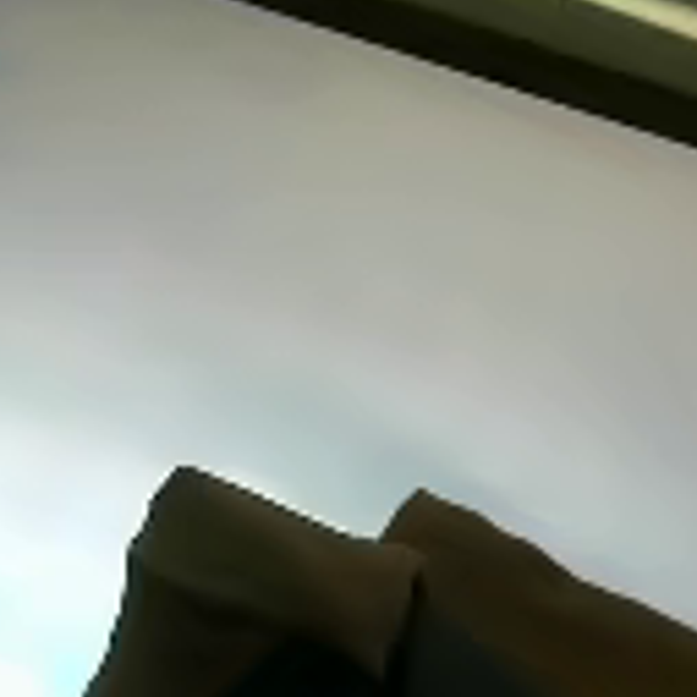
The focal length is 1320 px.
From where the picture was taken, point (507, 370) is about 0.584 meters away.
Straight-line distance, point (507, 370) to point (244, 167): 0.174 meters.
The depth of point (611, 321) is 0.614 meters.
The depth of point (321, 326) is 0.589 meters.
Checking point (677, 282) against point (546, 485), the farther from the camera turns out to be point (677, 282).
